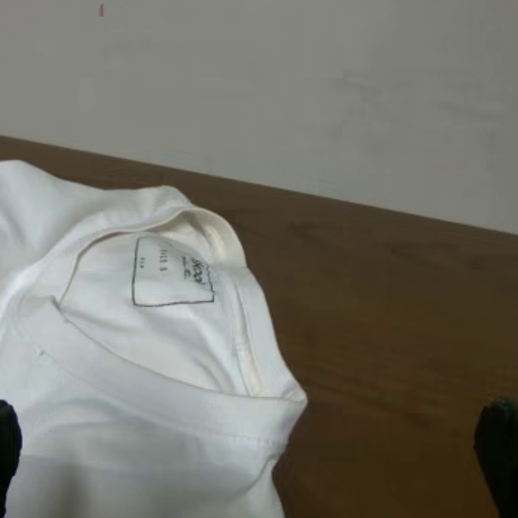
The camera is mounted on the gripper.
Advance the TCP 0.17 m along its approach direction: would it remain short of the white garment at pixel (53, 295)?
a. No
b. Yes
a
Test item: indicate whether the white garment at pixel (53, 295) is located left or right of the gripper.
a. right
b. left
b
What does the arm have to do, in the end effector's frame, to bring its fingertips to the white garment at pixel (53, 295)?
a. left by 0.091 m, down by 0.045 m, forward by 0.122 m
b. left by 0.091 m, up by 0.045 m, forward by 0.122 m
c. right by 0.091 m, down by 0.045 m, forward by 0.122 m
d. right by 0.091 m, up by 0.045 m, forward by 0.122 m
a
